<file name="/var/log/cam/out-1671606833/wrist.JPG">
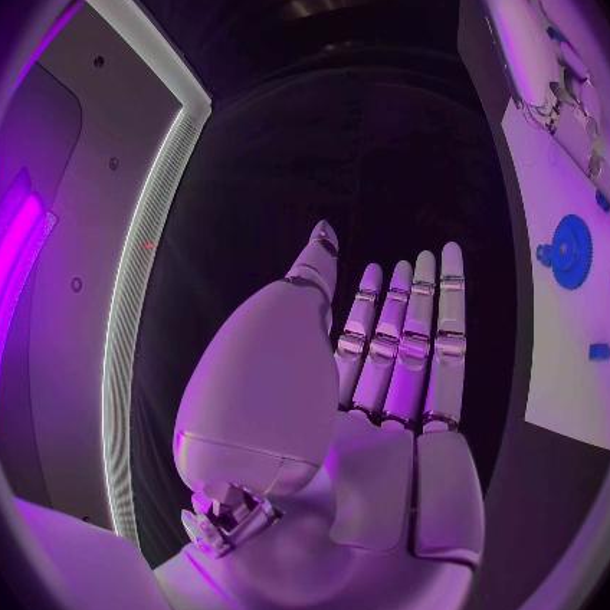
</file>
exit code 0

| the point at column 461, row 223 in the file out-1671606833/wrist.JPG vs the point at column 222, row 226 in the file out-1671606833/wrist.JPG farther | the point at column 222, row 226 in the file out-1671606833/wrist.JPG |
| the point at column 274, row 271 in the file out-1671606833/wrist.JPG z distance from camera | 59.0 centimeters |
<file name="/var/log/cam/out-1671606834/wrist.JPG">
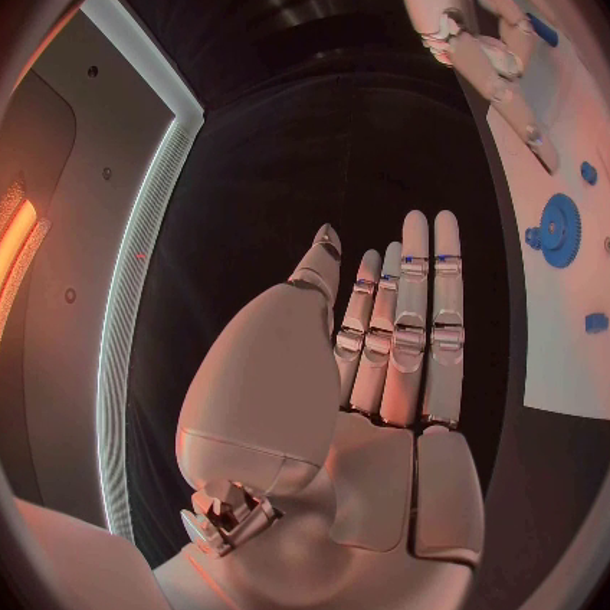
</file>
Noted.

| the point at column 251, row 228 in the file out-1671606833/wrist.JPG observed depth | 67.9 centimeters |
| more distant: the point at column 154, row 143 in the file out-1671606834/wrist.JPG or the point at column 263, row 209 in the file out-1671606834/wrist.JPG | the point at column 154, row 143 in the file out-1671606834/wrist.JPG |
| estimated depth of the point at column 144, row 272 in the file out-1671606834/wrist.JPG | 97.8 centimeters |
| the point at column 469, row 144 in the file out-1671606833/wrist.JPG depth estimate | 39.7 centimeters |
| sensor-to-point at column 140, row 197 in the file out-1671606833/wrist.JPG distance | 91.9 centimeters |
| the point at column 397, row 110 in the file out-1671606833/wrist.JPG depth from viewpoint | 52.3 centimeters |
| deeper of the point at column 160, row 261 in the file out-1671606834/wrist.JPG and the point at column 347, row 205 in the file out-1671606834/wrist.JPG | the point at column 160, row 261 in the file out-1671606834/wrist.JPG |
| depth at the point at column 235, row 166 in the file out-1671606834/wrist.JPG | 84.3 centimeters |
